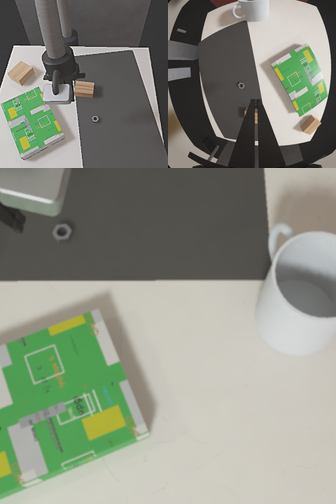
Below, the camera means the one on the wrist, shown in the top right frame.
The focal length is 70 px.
Prompt: Move the end effector until it points at the mug — how far in each direction, sideways and vertical, in cm?
Response: left: 0.8 cm, then up: 20.8 cm

Prompt: Going 20 cm along the direction the fingers point: short of the mug still? True or false?
Response: false

Prompt: What translation, sideways and vertical only, points the jaws at the block at pixel x=310, y=124, in cm?
Response: right: 20.9 cm, then down: 16.0 cm

Prompt: Give the end-effector-frame move to the book, all three parts. (in cm)
Response: right: 13.2 cm, then up: 0.9 cm, then forward: 8.6 cm

Prompt: How much approach distance remains between the fingertips and the nut, in cm?
Response: about 13.3 cm

